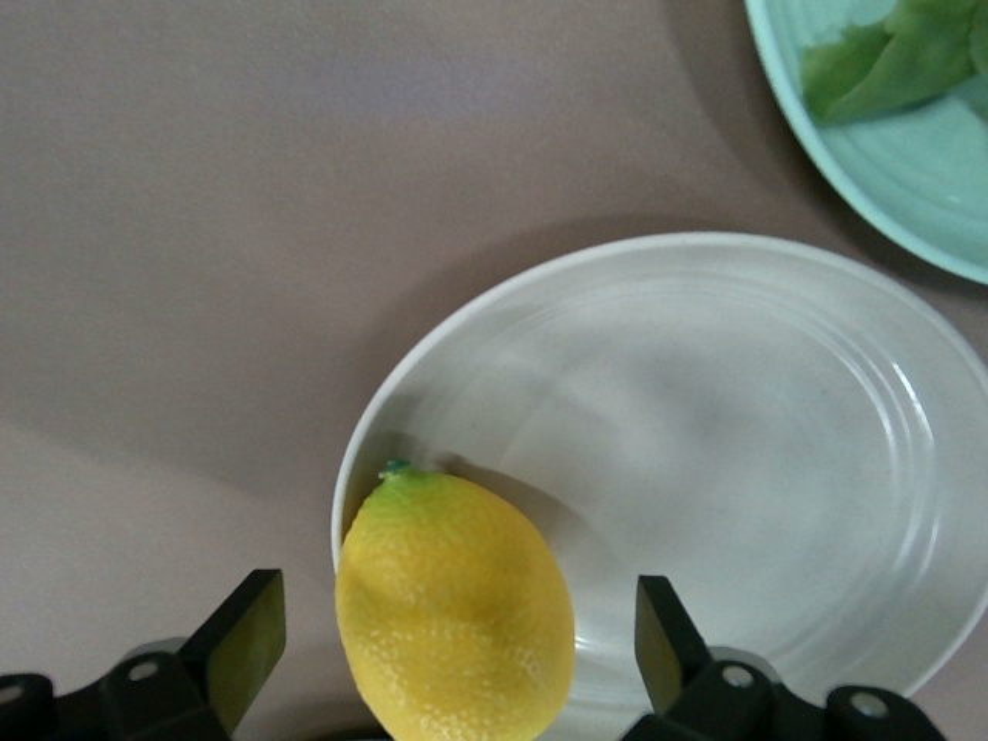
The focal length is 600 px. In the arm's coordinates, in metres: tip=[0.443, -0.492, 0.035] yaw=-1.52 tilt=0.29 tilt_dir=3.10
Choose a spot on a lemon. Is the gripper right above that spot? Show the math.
Lemon: pixel (454, 612)
Going straight down, the gripper lands at: (461, 603)
Error right in the picture ≈ 0.001 m
Error up in the picture ≈ 0.012 m
Picture right, in the arm's axes = (cos(yaw), sin(yaw)) = (cos(-1.52), sin(-1.52)) = (0.051, -0.999)
Picture up, in the arm's axes = (-sin(yaw), cos(yaw)) = (0.999, 0.051)
Move = error right * picture right + error up * picture up = 0.001 * (0.051, -0.999) + 0.012 * (0.999, 0.051) = (0.012, 0.000) m
Goal = tip + move = (0.443, -0.492) + (0.012, 0.000) = (0.455, -0.492) m
Length of the move = sqrt(0.012^2 + 0.000^2) = 0.012 m
Lined up (within 0.02 m)? 0.012 < 0.02, so yes
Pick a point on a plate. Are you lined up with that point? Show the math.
Plate: pixel (743, 463)
Going straight down, the gripper lands at: (461, 603)
Error right in the picture ≈ 0.086 m
Error up in the picture ≈ 0.024 m
Picture right, in the arm's axes = (cos(yaw), sin(yaw)) = (cos(-1.52), sin(-1.52)) = (0.051, -0.999)
Picture up, in the arm's axes = (-sin(yaw), cos(yaw)) = (0.999, 0.051)
Move = error right * picture right + error up * picture up = 0.086 * (0.051, -0.999) + 0.024 * (0.999, 0.051) = (0.028, -0.085) m
Goal = tip + move = (0.443, -0.492) + (0.028, -0.085) = (0.471, -0.577) m
Length of the move = sqrt(0.028^2 + (-0.085)^2) = 0.089 m
Lined up (within 0.02 m)? 0.089 >= 0.02, so no
